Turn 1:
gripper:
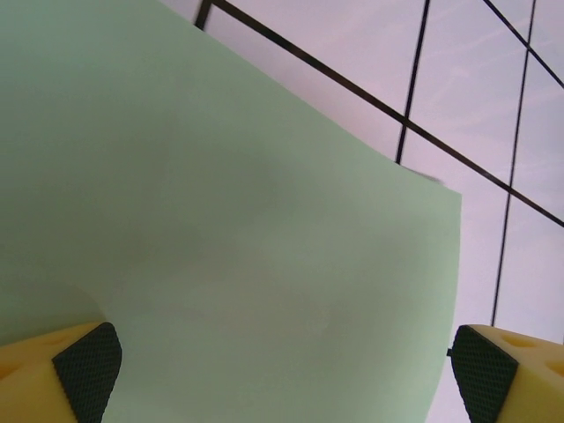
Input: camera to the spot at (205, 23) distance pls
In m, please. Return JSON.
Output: {"result_m": 0.113}
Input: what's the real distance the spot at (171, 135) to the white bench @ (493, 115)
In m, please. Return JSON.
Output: {"result_m": 0.189}
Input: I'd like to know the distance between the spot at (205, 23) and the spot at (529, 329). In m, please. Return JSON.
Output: {"result_m": 0.252}
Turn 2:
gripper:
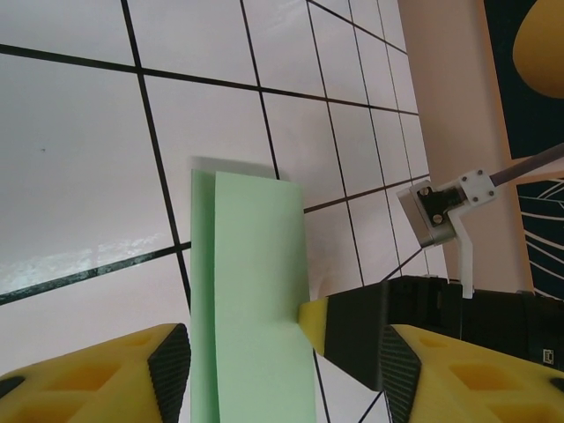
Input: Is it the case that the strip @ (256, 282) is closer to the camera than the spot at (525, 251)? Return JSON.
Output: {"result": true}
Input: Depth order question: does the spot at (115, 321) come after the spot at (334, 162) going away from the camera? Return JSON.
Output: {"result": false}
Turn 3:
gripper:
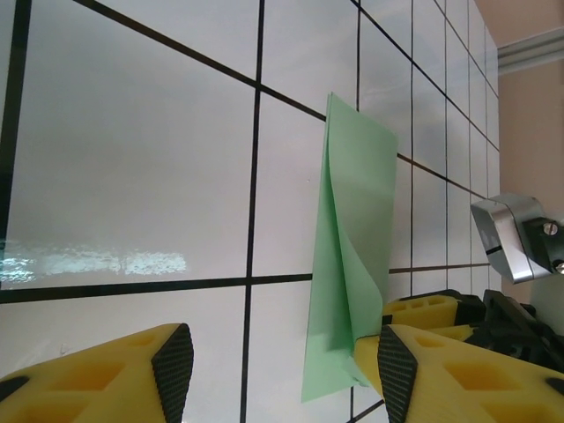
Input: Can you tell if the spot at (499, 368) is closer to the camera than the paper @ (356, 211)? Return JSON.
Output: {"result": true}
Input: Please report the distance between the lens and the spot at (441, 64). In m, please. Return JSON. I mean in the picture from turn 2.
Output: {"result_m": 0.595}
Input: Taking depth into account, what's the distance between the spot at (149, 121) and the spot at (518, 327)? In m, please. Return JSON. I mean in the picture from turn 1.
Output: {"result_m": 0.237}
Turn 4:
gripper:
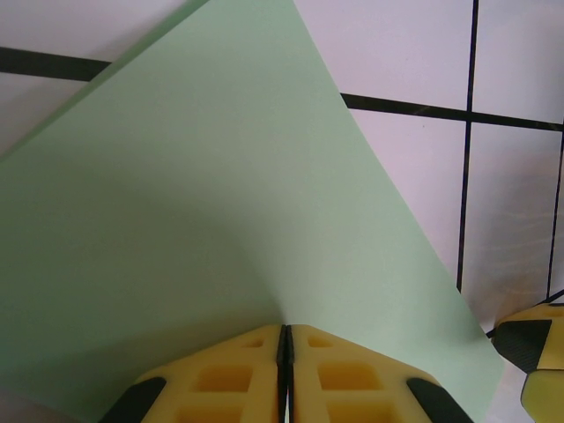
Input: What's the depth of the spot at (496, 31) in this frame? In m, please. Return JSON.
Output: {"result_m": 0.140}
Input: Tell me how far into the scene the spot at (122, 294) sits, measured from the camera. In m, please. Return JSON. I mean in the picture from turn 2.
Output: {"result_m": 0.168}
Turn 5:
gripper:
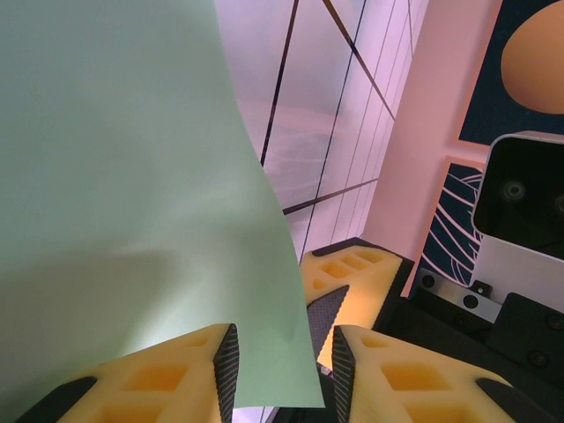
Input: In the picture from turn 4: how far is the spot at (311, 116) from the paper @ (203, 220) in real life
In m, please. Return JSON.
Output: {"result_m": 0.040}
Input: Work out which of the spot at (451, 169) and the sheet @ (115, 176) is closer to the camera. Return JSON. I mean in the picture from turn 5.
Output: {"result": "sheet @ (115, 176)"}
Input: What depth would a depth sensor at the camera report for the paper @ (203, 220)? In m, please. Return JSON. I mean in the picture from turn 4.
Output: {"result_m": 0.077}
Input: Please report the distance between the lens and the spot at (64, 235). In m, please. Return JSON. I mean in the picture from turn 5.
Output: {"result_m": 0.066}
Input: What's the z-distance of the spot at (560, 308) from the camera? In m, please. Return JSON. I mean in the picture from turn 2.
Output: {"result_m": 0.194}
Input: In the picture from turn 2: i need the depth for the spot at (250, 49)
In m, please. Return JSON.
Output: {"result_m": 0.264}
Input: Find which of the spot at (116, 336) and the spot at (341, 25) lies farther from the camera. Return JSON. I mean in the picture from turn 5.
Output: {"result": "spot at (341, 25)"}
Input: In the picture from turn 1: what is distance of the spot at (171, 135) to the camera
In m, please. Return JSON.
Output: {"result_m": 0.106}
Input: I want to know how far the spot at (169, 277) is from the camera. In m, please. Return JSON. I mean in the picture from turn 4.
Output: {"result_m": 0.074}
